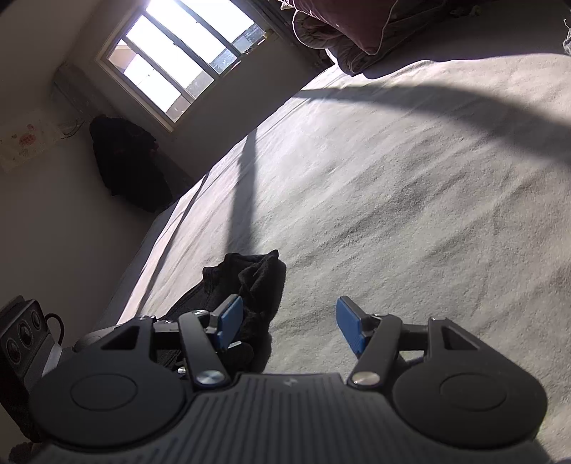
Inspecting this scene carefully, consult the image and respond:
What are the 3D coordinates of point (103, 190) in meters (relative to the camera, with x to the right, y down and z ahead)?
(-1.750, -0.439, 2.046)

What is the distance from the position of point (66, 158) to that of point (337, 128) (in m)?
2.631

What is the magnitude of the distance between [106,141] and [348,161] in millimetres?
2587

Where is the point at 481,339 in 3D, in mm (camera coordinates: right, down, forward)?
(82, 43, 85)

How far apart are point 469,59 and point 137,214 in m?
2.648

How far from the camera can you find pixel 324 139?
0.391 metres

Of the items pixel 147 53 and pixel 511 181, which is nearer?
pixel 511 181

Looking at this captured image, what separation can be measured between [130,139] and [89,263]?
120.1cm

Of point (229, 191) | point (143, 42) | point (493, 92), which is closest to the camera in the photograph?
point (493, 92)

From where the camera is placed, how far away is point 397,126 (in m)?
0.254

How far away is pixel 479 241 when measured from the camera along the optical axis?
0.115 metres

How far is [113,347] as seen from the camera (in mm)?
63

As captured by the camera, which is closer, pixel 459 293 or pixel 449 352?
pixel 449 352

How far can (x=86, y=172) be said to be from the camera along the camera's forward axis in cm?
194.4

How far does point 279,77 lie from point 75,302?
7.941 feet

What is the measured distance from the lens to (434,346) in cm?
6.5

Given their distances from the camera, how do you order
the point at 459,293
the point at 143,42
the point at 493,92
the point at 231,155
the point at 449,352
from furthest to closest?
1. the point at 143,42
2. the point at 231,155
3. the point at 493,92
4. the point at 459,293
5. the point at 449,352

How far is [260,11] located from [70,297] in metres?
2.572

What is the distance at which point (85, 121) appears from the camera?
2.019m

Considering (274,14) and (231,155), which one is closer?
(231,155)

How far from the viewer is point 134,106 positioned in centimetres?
211.4

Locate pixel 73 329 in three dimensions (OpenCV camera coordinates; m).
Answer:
(-1.444, 0.620, 1.270)

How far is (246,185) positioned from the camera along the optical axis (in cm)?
55.2
